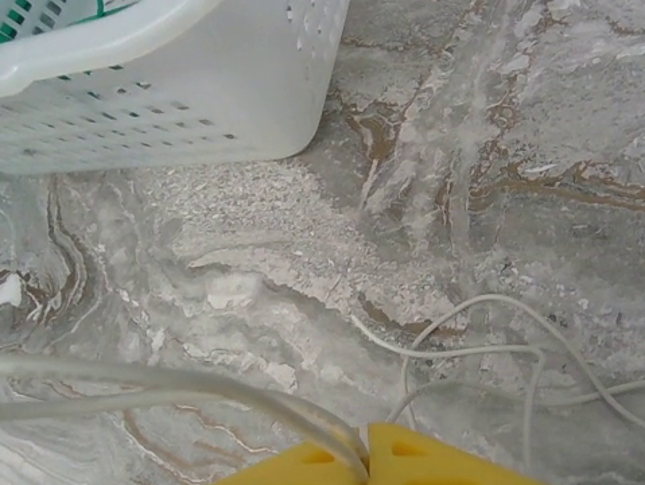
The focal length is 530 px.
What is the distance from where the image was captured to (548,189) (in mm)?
174

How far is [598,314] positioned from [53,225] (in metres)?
0.255

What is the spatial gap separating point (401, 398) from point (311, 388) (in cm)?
3.2

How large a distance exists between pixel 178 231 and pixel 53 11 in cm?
19.7

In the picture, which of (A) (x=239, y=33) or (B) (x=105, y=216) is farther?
(B) (x=105, y=216)

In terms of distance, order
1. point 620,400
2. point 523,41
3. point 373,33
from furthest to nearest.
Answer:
1. point 373,33
2. point 523,41
3. point 620,400

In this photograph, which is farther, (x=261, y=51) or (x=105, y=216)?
(x=105, y=216)

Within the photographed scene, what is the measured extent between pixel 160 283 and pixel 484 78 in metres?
0.158

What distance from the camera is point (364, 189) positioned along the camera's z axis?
20.5 cm

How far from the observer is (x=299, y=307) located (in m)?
0.194

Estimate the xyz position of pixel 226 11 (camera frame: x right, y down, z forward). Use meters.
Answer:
(-0.025, -0.060, 0.138)

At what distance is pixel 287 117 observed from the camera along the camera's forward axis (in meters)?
0.194

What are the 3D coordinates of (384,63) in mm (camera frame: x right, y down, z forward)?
(27, -78, 230)

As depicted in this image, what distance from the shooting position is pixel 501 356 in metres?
0.157

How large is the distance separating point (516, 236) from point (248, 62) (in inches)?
4.00

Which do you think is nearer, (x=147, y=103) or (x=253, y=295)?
(x=147, y=103)

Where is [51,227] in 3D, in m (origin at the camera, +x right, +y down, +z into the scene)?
(-0.138, -0.008, 0.277)

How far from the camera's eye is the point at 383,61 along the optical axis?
0.757ft

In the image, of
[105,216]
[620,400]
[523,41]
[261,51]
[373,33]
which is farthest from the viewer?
[105,216]

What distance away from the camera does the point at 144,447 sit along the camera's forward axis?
0.196 metres

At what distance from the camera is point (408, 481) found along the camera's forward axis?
69mm

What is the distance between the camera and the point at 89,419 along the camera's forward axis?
0.213 metres

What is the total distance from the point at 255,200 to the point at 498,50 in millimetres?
117
